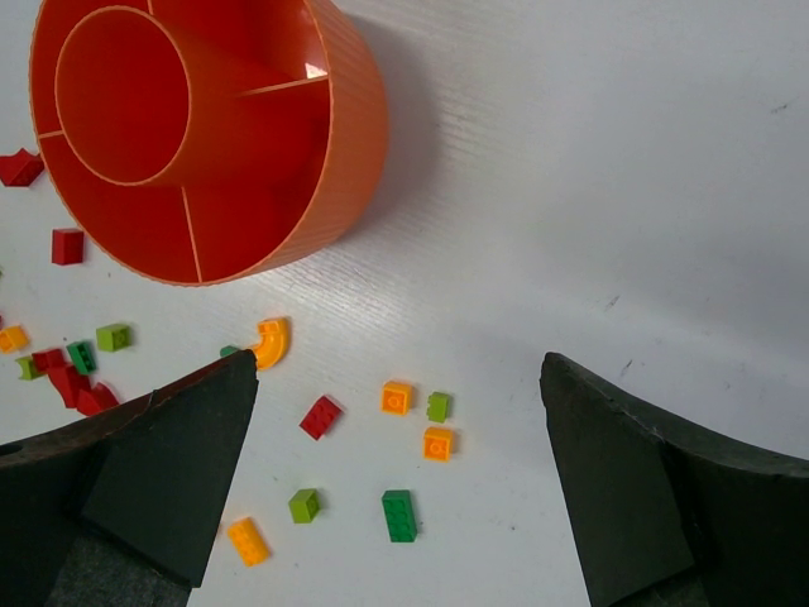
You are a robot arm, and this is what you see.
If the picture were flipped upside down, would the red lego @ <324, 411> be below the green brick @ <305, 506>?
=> Yes.
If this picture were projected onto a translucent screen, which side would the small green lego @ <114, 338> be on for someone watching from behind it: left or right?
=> Right.
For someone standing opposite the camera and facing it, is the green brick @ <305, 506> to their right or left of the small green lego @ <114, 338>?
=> Left.
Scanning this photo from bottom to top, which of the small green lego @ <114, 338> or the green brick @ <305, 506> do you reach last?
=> The small green lego.
